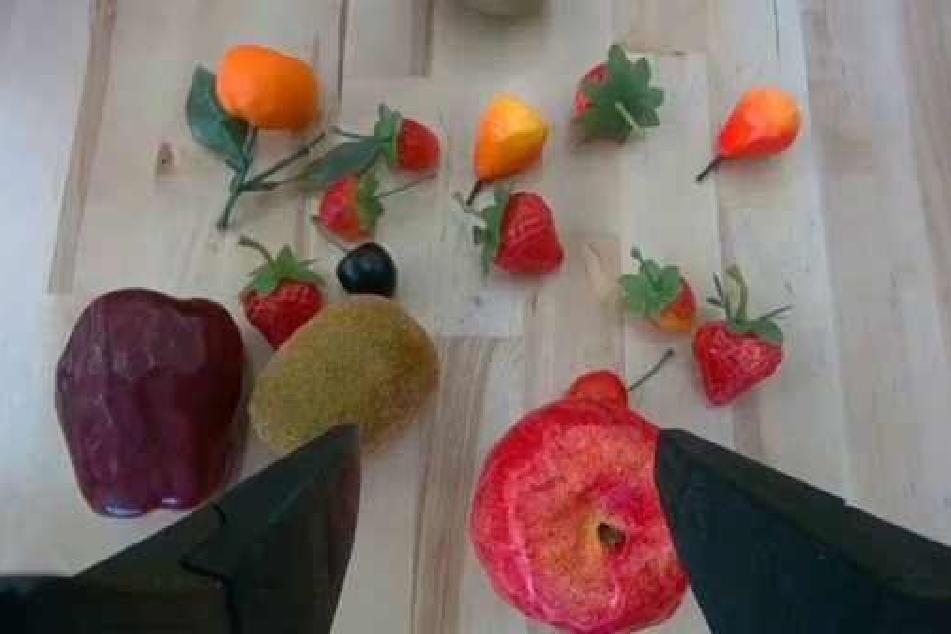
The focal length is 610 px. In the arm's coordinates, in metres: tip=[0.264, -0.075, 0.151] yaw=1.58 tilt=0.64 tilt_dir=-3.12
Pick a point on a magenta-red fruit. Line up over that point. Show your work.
Magenta-red fruit: pixel (578, 510)
Where the gripper would land: (489, 487)
Error right in the image ≈ 0.026 m
Error up in the image ≈ -0.007 m
Image right, in the arm's axes = (cos(yaw), sin(yaw)) = (cos(1.58), sin(1.58)) = (-0.009, 1.000)
Image up, in the arm's axes = (-sin(yaw), cos(yaw)) = (-1.000, -0.009)
Move = error right × image right + error up × image up = 0.026 × (-0.009, 1.000) + (-0.007) × (-1.000, -0.009) = (0.007, 0.026) m
Target = tip + move = (0.264, -0.075) + (0.007, 0.026) = (0.271, -0.049) m
Distance to move = √(0.007² + 0.026²) = 0.027 m
Lined up before the move (within 0.02 m)? 0.027 ≥ 0.02, so no
